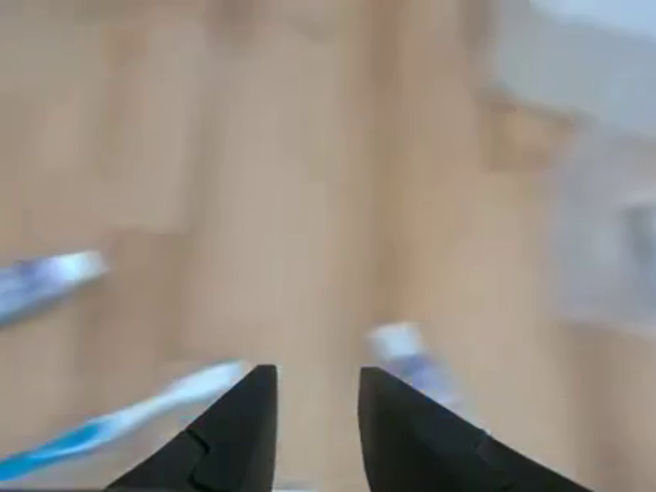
Tracing a straight line with your finger from the blue-capped tube at column 410, row 353 toward the toothbrush at column 88, row 439, do you move right or left?
left
If the toothbrush at column 88, row 439 drifted to the left in the image and the blue-capped tube at column 410, row 353 didn't move, would the two get closer horizontally?
no
